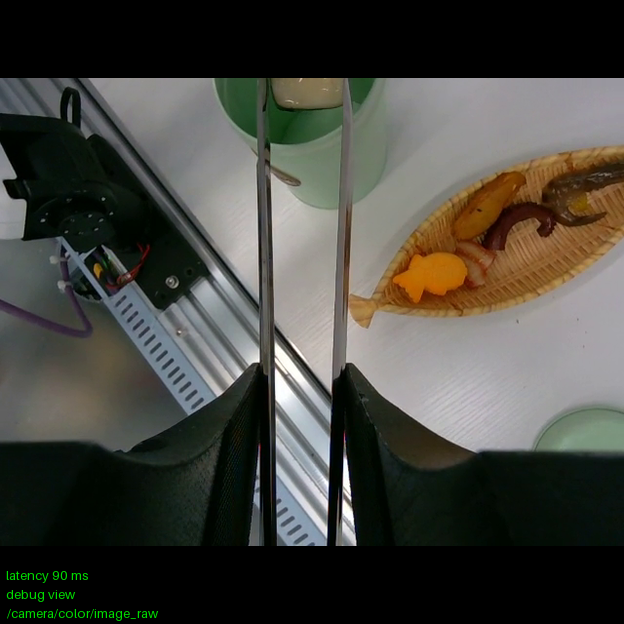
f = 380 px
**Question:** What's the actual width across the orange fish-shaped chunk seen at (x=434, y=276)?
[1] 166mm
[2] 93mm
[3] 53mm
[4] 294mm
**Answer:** 3

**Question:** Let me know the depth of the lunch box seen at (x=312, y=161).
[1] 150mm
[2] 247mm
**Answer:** 2

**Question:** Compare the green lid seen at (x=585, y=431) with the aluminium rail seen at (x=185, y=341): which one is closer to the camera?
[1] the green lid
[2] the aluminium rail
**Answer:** 1

